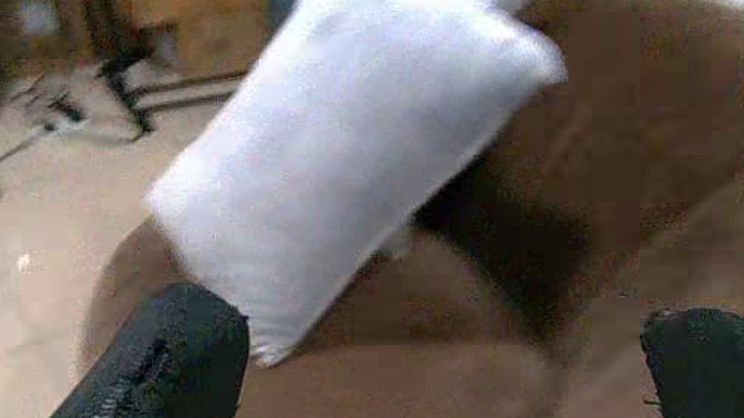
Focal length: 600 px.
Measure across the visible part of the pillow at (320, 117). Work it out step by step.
Real size: about 21.9 cm
Opposite edges: (261, 59), (413, 210)
Apparent size = sqrt((413 - 261)^2 + (210 - 59)^2) = 214 px
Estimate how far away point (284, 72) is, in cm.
57.9
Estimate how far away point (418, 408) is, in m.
0.61
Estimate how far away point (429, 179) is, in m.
0.57
